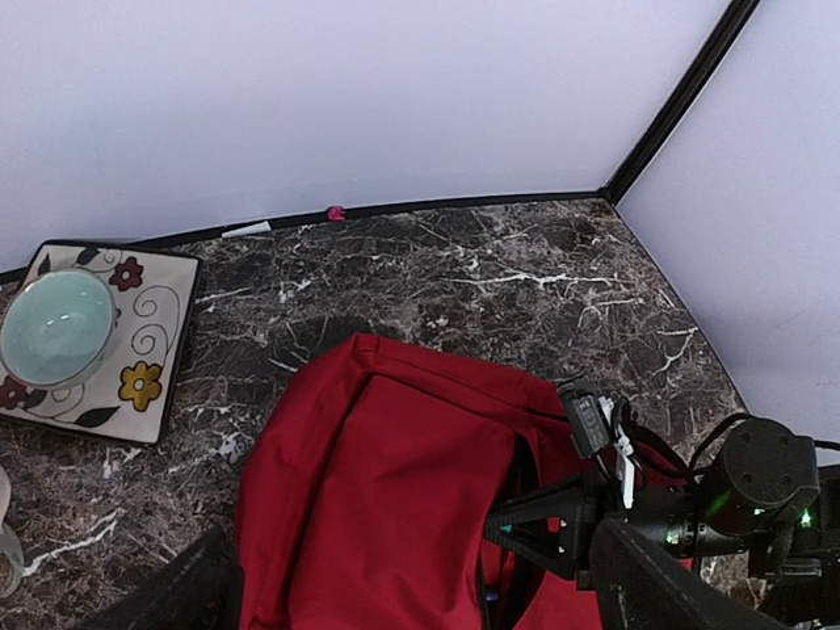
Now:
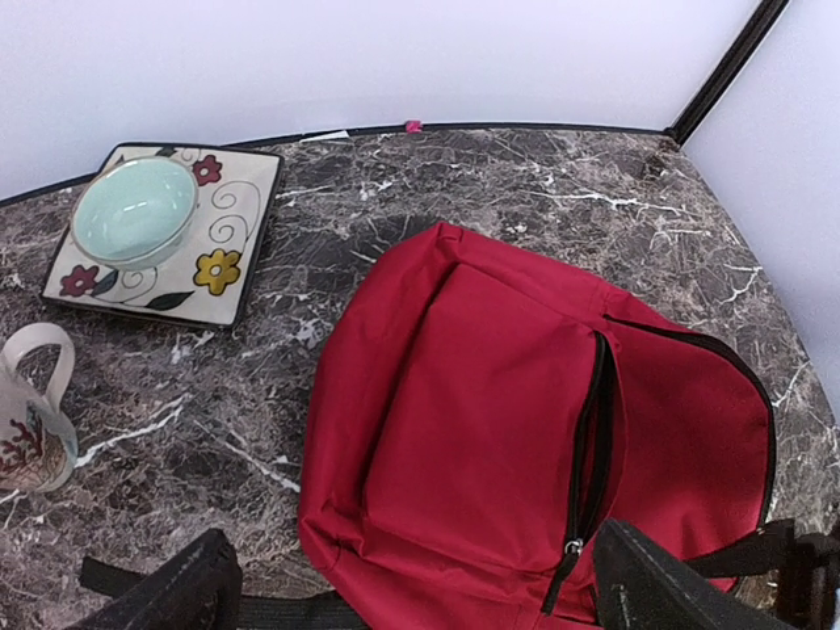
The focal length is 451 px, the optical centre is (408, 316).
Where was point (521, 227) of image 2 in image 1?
[443, 320]
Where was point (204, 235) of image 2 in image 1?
[127, 346]
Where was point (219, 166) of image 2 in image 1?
[140, 269]
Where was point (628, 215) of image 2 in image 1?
[555, 294]
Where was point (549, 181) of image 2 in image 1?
[473, 266]
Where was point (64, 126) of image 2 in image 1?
out of view
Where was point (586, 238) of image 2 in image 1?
[510, 324]
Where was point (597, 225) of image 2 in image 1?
[523, 308]
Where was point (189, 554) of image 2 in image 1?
on the gripper
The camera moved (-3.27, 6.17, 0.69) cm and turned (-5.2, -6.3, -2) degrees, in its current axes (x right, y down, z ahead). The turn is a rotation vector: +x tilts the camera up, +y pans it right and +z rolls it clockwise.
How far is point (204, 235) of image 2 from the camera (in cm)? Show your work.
Match in image 1: (127, 346)
Lens distortion: too large to triangulate
Depth ~ 39.5 cm
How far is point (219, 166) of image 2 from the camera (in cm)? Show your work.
Match in image 1: (140, 269)
Lens distortion: too large to triangulate
Depth ~ 43.3 cm
